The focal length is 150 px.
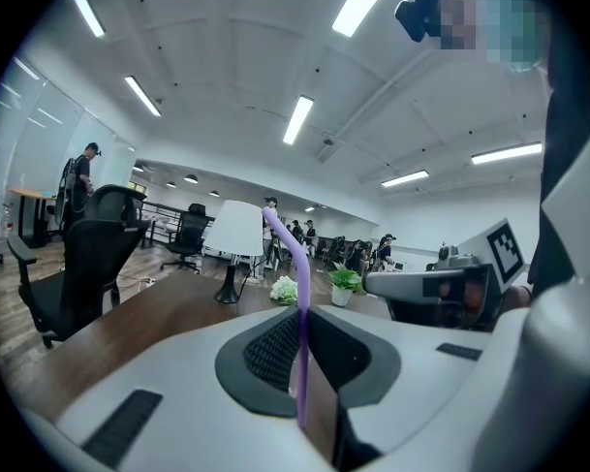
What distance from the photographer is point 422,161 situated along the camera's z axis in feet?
8.131

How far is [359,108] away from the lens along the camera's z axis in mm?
2072

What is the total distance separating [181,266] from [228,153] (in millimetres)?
2957

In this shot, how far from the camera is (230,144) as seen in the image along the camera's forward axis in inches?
132.34

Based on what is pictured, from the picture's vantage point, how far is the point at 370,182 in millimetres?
4386

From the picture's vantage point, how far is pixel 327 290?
10.652 ft

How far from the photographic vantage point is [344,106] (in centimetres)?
216.0

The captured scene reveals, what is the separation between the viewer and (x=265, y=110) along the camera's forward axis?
6.767ft

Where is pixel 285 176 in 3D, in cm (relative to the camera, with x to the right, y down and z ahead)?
(-26.9, -160.5, 380.8)

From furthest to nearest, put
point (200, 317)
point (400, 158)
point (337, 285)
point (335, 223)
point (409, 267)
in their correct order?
point (335, 223), point (409, 267), point (400, 158), point (337, 285), point (200, 317)

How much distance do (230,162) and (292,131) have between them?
2.017 meters

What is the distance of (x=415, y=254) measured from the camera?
3442mm

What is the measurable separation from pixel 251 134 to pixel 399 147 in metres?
3.732

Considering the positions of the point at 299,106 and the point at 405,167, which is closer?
the point at 299,106

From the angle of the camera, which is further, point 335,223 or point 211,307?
point 335,223

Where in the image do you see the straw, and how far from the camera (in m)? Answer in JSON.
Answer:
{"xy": [300, 278], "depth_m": 0.105}

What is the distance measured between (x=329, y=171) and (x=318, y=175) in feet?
1.422

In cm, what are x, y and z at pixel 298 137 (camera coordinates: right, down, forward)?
(8.3, -256.3, 337.0)
